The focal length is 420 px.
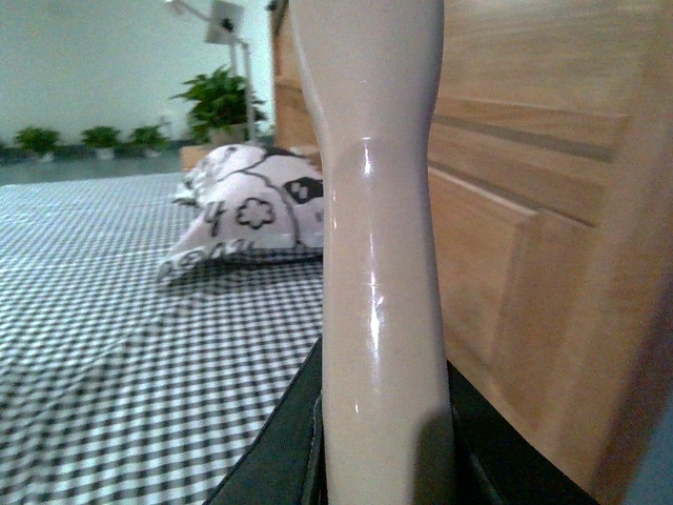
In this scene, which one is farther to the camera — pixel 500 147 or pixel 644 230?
pixel 500 147

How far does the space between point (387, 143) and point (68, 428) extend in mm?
536

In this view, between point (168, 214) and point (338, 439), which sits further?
point (168, 214)

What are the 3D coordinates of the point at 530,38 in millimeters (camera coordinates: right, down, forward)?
(197, -223, 422)

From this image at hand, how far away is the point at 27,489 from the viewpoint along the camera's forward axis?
402mm

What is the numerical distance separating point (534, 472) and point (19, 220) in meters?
1.35

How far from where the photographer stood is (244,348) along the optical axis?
0.60 metres

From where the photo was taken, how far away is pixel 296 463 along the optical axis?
0.202ft

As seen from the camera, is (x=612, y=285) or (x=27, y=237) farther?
(x=27, y=237)

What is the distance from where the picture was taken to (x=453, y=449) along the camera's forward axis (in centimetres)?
7.1

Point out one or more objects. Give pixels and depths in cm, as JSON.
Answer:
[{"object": "pale handle", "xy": [383, 262], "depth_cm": 8.0}]

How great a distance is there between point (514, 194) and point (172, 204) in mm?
1004

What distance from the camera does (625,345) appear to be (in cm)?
35.9

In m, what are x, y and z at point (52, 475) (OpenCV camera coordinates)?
(-0.285, 0.218, 0.416)

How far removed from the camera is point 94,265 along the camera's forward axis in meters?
0.86

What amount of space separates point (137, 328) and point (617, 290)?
0.63m

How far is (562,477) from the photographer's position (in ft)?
0.20

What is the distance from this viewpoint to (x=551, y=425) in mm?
452
